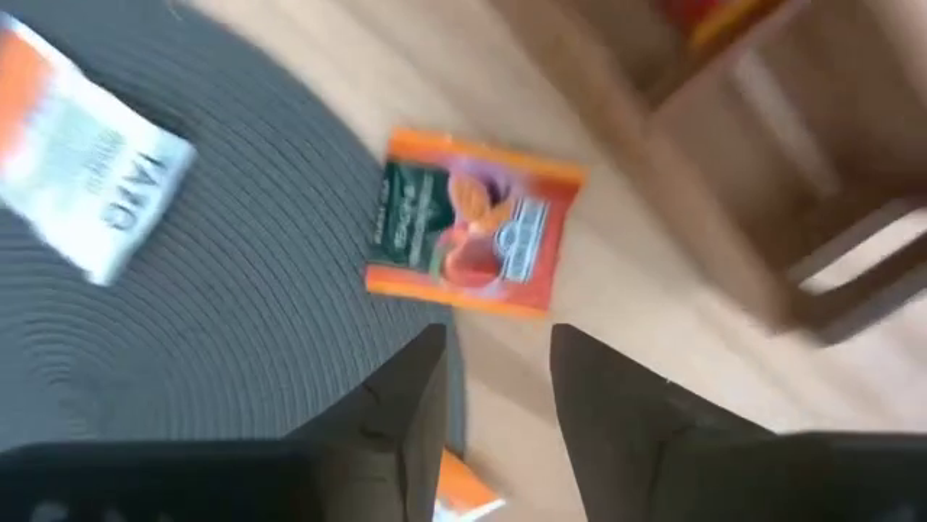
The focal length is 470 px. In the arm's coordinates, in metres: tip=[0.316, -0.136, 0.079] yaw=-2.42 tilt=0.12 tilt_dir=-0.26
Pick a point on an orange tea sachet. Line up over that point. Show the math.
Orange tea sachet: at (478, 197)
Where the gripper would land: (499, 256)
Offset right in the image ≈ -0.009 m
Offset up in the image ≈ 0.023 m
Image right, in the arm's axes = (cos(yaw), sin(yaw)) = (cos(-2.42), sin(-2.42)) = (-0.751, -0.661)
Image up, in the arm's axes = (-sin(yaw), cos(yaw)) = (0.661, -0.751)
Move = offset right × image right + offset up × image up = -0.009 × (-0.751, -0.661) + 0.023 × (0.661, -0.751) = (0.022, -0.011) m
Target = tip + move = (0.316, -0.136) + (0.022, -0.011) = (0.338, -0.147) m
Length of the move = √(0.022² + (-0.011)²) = 0.025 m
Lined up already (within 0.02 m)? 0.025 ≥ 0.02, so no
